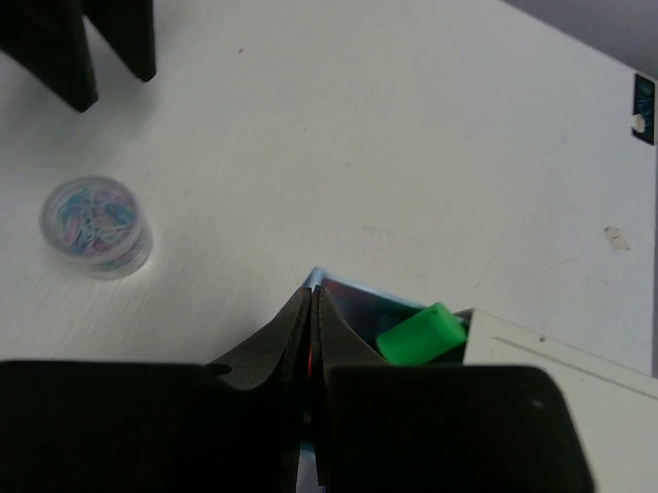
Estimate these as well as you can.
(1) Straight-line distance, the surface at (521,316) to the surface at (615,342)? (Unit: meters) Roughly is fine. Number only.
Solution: 0.11
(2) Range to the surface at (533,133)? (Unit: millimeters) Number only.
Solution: 451
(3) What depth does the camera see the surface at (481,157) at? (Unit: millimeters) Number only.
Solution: 421
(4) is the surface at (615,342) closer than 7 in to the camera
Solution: no
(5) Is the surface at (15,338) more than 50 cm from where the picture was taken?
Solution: no
